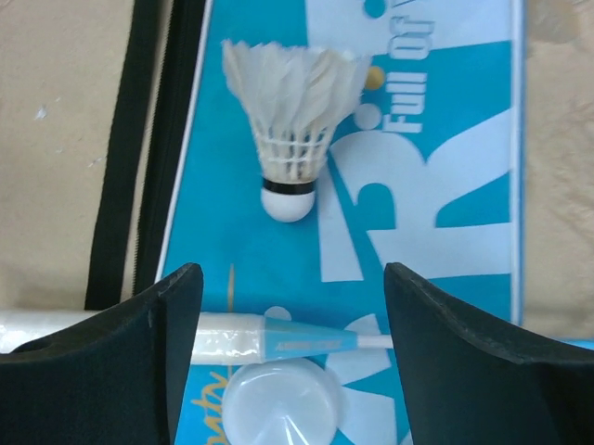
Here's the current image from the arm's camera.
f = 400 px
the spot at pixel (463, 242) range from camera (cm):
21
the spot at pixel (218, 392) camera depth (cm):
23
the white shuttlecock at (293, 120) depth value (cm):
17
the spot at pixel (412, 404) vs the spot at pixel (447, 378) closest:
spot at pixel (447, 378)
